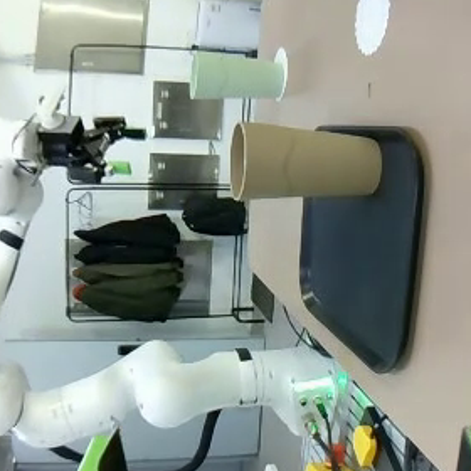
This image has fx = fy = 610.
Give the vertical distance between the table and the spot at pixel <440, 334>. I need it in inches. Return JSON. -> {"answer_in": 0.0}
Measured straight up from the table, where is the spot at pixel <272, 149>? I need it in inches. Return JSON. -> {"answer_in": 5.2}
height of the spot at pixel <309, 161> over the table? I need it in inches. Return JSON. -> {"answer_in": 3.5}
